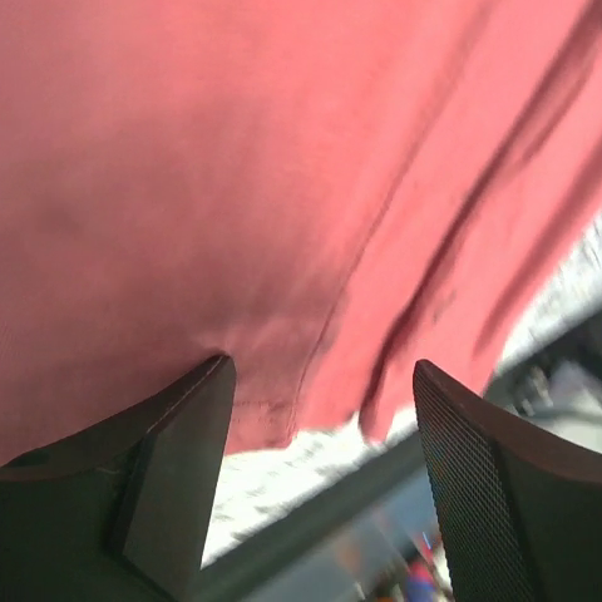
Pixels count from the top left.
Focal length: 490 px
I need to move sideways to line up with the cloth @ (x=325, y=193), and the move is 0.2 cm right.
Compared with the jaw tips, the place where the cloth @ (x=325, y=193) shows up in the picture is higher.
